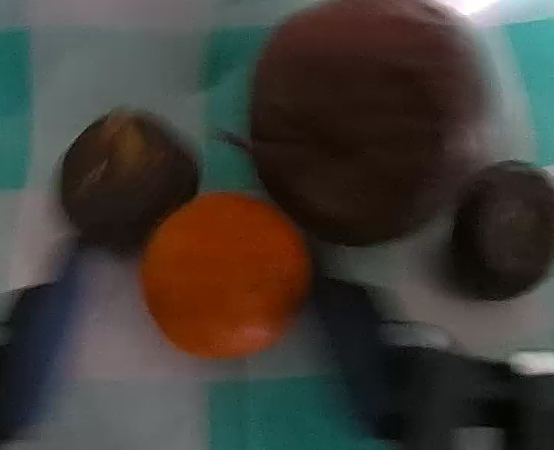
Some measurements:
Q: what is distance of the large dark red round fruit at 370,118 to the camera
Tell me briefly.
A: About 8.7 cm.
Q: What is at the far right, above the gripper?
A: A small dark round object
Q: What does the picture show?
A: A blurry view of an orange fruit between dark gripper fingers, with a large dark reddish-brown round object and two smaller dark round ones on a green and white checked cloth.
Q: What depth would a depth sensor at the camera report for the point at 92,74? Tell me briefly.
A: Around 11.9 cm.
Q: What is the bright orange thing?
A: A round orange fruit
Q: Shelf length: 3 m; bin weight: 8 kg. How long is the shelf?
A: The shelf is 3 m long.
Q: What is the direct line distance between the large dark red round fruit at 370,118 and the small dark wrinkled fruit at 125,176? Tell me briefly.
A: That's roughly 5.8 cm.
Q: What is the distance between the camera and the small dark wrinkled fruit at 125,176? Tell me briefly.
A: Depth: 10.6 cm.
